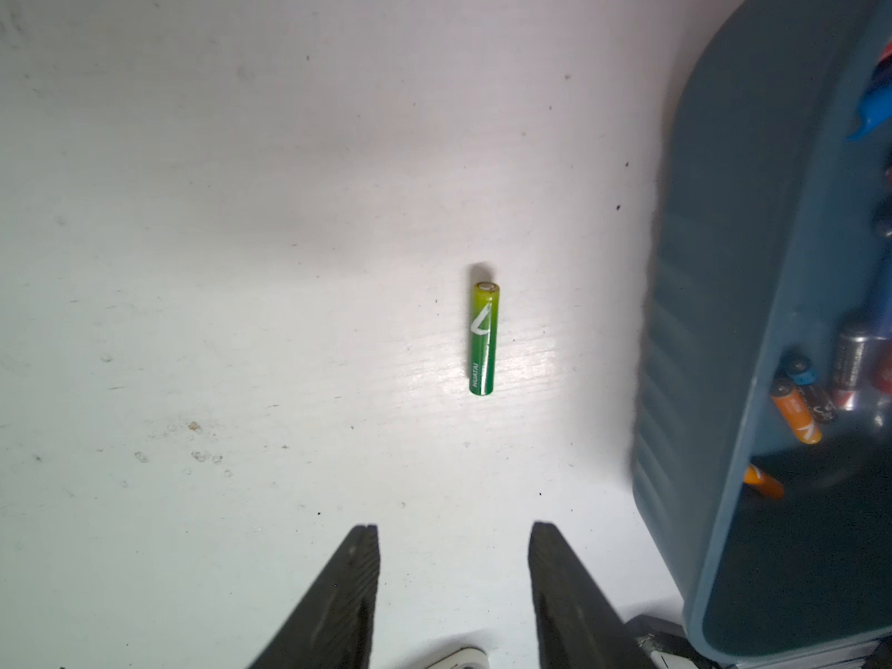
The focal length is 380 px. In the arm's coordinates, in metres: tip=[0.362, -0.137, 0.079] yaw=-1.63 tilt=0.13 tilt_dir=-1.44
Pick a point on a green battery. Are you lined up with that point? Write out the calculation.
Green battery: pixel (482, 339)
Spot straight below the gripper: (438, 384)
Gap right in the image ≈ 0.017 m
Gap up in the image ≈ 0.023 m
Image right, in the arm's axes = (cos(yaw), sin(yaw)) = (cos(-1.63), sin(-1.63)) = (-0.059, -0.998)
Image up, in the arm's axes = (-sin(yaw), cos(yaw)) = (0.998, -0.059)
Move = gap right × image right + gap up × image up = 0.017 × (-0.059, -0.998) + 0.023 × (0.998, -0.059) = (0.022, -0.018) m
Goal = tip + move = (0.362, -0.137) + (0.022, -0.018) = (0.384, -0.155) m
Length of the move = √(0.022² + (-0.018)²) = 0.028 m
Lined up (within 0.02 m)? 0.028 ≥ 0.02, so no
